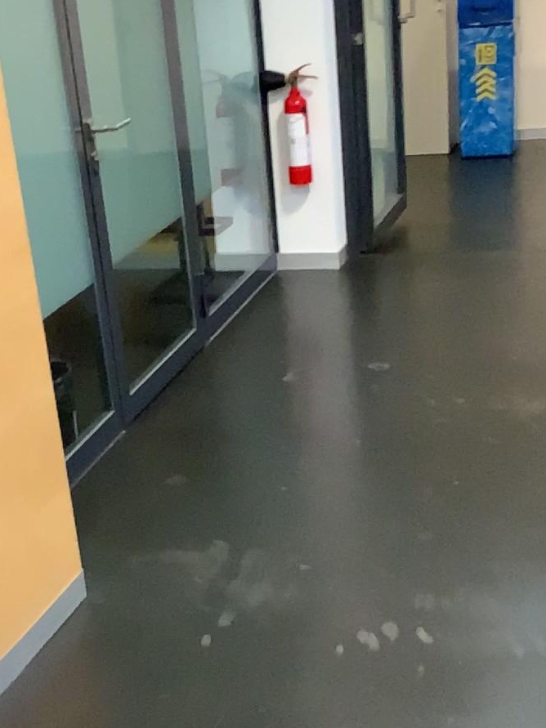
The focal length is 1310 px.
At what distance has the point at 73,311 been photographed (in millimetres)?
4543

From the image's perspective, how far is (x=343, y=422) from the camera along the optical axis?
14.3 feet

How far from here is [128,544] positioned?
361 centimetres

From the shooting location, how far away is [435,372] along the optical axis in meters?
4.75

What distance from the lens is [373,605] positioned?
315cm

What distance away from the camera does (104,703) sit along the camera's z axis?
2.80 metres

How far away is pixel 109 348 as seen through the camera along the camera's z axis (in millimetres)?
4607
